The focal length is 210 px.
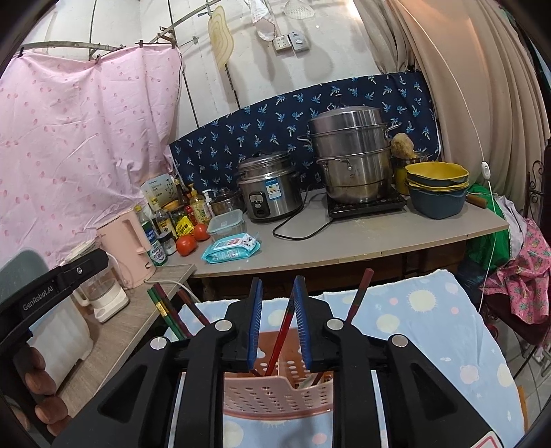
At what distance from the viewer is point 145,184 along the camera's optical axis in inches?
37.79

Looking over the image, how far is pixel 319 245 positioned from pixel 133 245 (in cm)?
60.4

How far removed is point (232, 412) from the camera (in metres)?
0.228

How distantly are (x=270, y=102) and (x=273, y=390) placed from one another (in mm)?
1069

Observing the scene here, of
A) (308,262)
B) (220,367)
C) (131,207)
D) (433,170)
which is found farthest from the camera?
(131,207)

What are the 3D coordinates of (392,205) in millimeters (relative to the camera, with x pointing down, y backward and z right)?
(-90, -645, 392)

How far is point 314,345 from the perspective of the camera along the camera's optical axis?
0.070 m

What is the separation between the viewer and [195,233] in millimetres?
872

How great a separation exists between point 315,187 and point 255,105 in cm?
53.0

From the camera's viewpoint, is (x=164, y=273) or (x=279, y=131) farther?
(x=279, y=131)

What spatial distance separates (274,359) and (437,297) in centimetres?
35.2

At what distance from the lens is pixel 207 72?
3.128 feet

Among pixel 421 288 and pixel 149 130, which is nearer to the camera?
pixel 421 288

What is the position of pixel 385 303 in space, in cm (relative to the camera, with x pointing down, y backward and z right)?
(14.4, -37.5, 21.8)

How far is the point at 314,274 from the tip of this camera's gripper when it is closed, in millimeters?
541

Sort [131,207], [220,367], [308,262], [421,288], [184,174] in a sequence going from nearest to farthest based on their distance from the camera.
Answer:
1. [220,367]
2. [421,288]
3. [308,262]
4. [131,207]
5. [184,174]

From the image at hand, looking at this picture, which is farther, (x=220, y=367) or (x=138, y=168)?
(x=138, y=168)

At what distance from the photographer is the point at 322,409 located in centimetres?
21.5

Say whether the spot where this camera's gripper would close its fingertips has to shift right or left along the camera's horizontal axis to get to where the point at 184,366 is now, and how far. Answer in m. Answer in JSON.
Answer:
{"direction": "left", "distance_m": 0.036}

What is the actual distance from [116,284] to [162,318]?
0.224 m

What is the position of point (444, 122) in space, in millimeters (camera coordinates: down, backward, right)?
(-492, -641, 756)

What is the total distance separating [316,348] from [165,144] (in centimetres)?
132.2

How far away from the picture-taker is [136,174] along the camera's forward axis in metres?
0.898

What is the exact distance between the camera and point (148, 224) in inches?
29.85

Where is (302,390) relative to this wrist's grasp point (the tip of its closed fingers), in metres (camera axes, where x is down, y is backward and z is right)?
(0.135, -0.054, 0.027)

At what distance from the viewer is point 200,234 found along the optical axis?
87.4cm

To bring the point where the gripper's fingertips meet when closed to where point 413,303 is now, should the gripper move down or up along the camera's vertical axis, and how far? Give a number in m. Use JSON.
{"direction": "down", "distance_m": 0.107}
